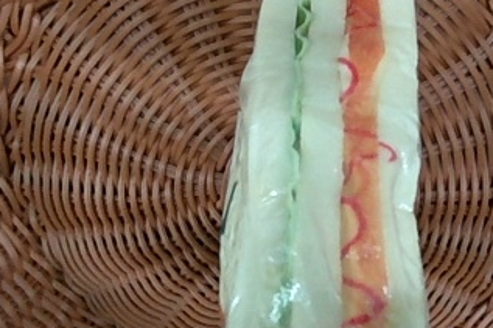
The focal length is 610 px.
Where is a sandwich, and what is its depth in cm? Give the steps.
Location: (327, 185)
Edges: (225, 194), (418, 187)
Apparent size = √((418 - 225)² + (194 - 187)²) = 193 px
Actual size ≈ 5.5 cm
Depth = focal length · actual size / apparent size = 610 · 5.5 / 193 = 17.4 cm
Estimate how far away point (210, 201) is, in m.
0.257
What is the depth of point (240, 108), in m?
0.181
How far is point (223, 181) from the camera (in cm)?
25.2
